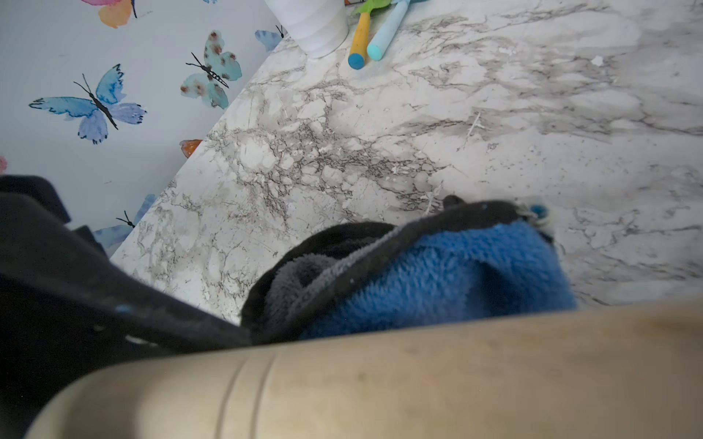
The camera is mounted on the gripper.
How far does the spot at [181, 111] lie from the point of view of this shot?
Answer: about 0.534m
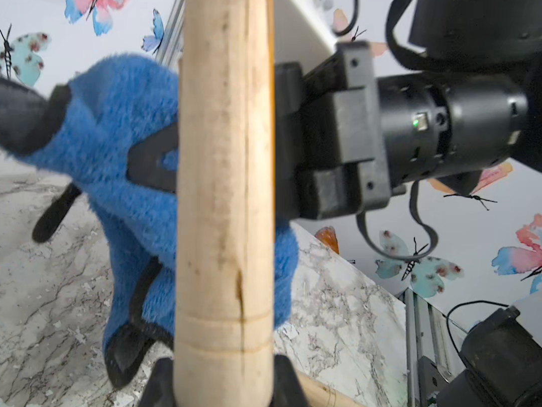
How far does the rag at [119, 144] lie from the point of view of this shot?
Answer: about 0.127m
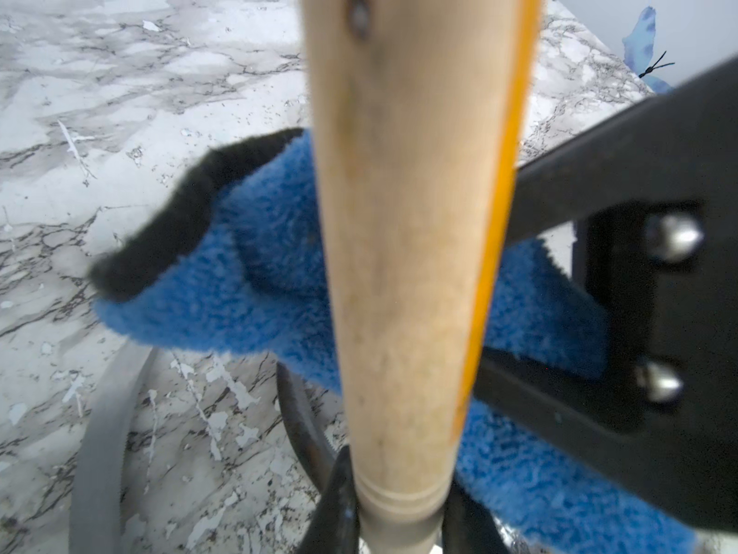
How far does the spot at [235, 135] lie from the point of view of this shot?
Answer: about 0.220m
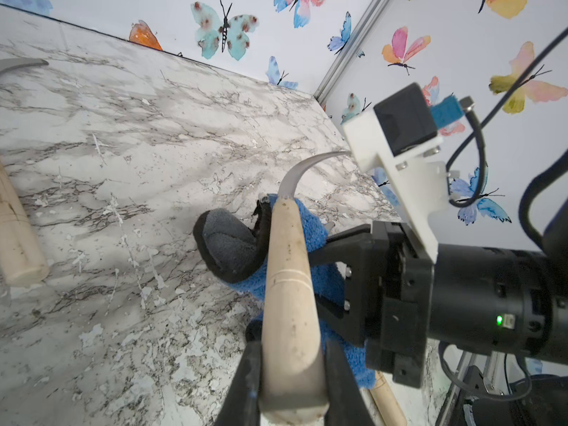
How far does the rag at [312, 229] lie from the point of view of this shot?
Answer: about 0.169m
